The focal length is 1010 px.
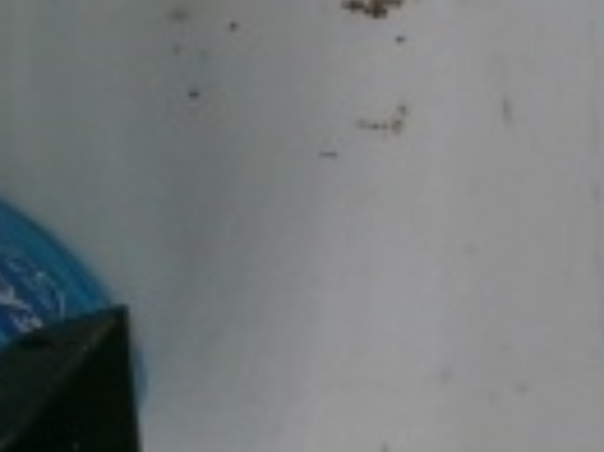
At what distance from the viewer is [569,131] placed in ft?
0.933

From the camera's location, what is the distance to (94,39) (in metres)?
0.293

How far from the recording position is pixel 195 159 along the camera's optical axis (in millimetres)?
290

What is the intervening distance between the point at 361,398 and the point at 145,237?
0.251ft

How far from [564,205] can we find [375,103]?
0.201 feet

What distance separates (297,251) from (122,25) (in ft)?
0.263

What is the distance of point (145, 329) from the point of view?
289 mm

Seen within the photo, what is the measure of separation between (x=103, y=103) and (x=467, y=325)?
120mm

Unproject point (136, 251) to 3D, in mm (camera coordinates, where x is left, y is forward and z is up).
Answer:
(46, 290, -8)

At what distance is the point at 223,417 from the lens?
0.287 meters

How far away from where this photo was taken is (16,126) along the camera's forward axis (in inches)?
11.55

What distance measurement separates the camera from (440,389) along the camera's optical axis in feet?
0.929

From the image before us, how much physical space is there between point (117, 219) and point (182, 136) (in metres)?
0.030

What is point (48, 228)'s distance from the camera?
0.956 ft

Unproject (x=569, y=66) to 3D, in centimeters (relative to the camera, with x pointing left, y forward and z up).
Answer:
(-7.7, 28.5, 4.5)

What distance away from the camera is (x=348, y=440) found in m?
0.284

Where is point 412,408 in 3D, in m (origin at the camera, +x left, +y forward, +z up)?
(-0.032, 0.284, -0.052)

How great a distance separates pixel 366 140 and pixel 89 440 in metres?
0.205
